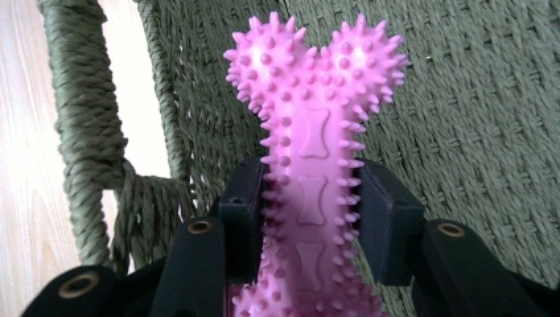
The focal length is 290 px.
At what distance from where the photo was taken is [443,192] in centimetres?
15.7

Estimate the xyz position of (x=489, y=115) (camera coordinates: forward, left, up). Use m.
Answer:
(0.154, -0.114, 0.023)

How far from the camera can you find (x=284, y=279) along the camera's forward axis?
7.6cm

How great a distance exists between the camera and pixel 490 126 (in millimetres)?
154

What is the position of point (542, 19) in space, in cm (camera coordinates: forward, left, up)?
(15.2, -14.0, 7.4)

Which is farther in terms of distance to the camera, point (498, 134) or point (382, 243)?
point (498, 134)

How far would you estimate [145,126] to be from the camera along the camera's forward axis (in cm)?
20.8

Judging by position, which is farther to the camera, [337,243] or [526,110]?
[526,110]

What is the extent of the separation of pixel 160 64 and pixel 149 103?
0.098 m

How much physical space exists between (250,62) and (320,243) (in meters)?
0.052

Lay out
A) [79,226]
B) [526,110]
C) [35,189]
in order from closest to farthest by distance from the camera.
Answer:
[79,226] → [526,110] → [35,189]

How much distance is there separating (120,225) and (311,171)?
53mm

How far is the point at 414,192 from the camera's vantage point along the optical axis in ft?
0.524

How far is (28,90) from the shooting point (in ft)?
0.778

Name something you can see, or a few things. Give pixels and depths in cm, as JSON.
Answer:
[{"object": "pink spiked bone toy", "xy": [311, 164], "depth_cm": 7.6}]

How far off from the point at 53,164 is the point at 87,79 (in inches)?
7.78

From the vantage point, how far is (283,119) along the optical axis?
7.7 centimetres

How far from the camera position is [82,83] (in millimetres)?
76
